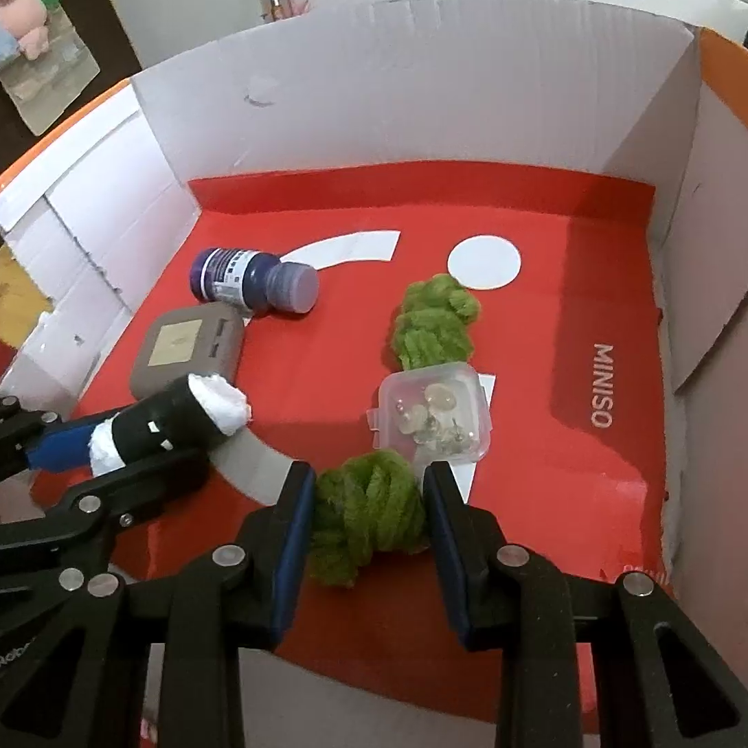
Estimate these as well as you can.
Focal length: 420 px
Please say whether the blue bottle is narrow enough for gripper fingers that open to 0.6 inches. No.
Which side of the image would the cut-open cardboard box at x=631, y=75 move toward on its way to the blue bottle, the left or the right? Left.
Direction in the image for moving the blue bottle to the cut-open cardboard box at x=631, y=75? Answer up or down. Up.
